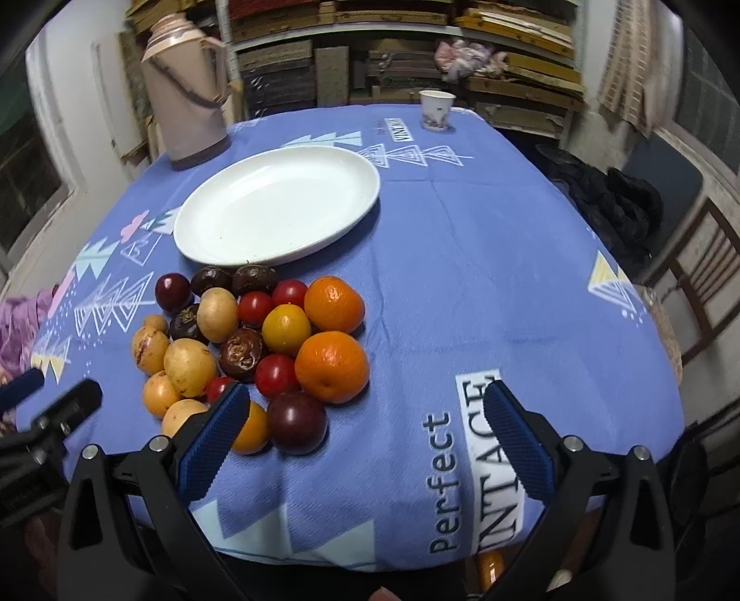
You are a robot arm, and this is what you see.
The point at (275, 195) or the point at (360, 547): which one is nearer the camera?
The point at (360, 547).

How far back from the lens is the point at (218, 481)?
149 millimetres.

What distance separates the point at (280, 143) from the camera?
502 millimetres.

